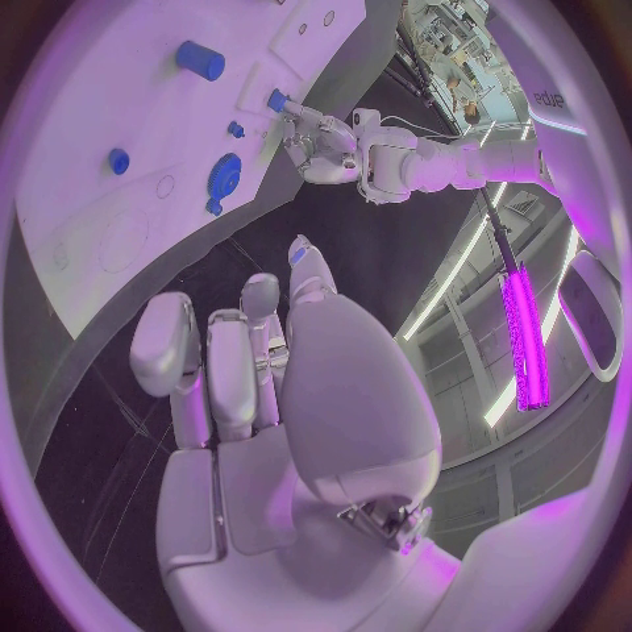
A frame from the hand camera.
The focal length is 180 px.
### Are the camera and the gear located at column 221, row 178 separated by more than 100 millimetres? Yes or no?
yes

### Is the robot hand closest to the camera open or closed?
Open, with fingers extended

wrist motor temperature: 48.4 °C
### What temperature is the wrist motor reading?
48.4 °C

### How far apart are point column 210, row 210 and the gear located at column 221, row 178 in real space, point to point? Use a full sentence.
Measured point to point, point column 210, row 210 and the gear located at column 221, row 178 are 49 millimetres apart.

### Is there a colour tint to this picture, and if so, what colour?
Yes, a purple tint

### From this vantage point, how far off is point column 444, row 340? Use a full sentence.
Point column 444, row 340 appears at a camera distance of 2375 millimetres.

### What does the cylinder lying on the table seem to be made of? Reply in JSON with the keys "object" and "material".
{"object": "blue cylinder", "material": "plastic"}

